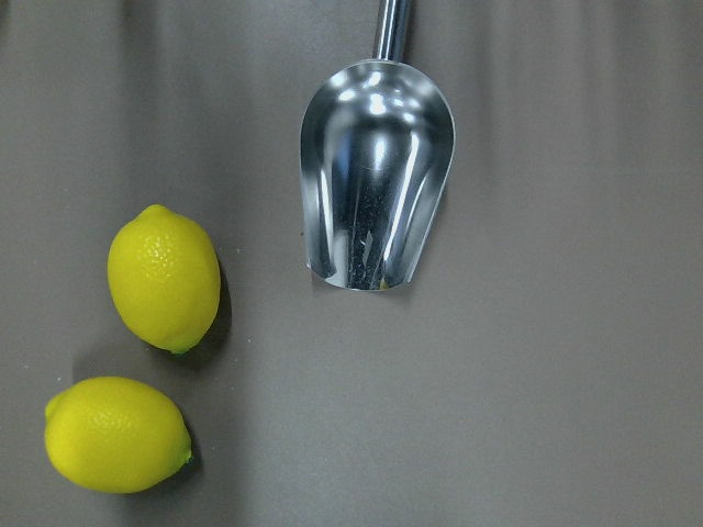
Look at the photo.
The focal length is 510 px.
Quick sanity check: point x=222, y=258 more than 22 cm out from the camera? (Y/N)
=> Y
